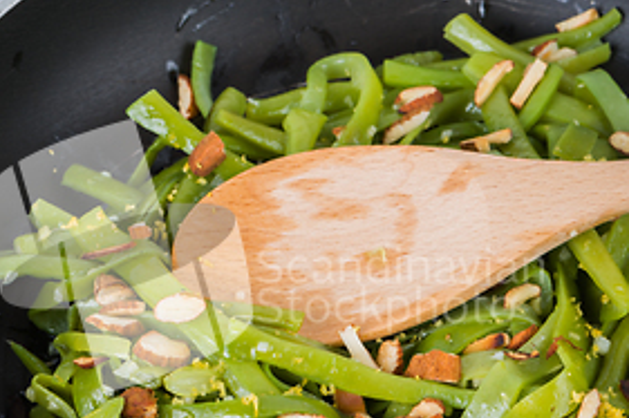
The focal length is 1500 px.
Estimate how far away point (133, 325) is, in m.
0.444
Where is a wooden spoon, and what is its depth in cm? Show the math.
Pixel: (386, 231)
Edges: (175, 258), (627, 200)
Size in pixels = sqrt((627 - 175)^2 + (258 - 200)^2) = 456 px
True size: about 14.0 cm
Depth = focal length * true size / size in pixels = 1500 * 14.0 / 456 = 46.1 cm
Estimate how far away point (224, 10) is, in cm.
50.2
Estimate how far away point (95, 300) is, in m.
0.451
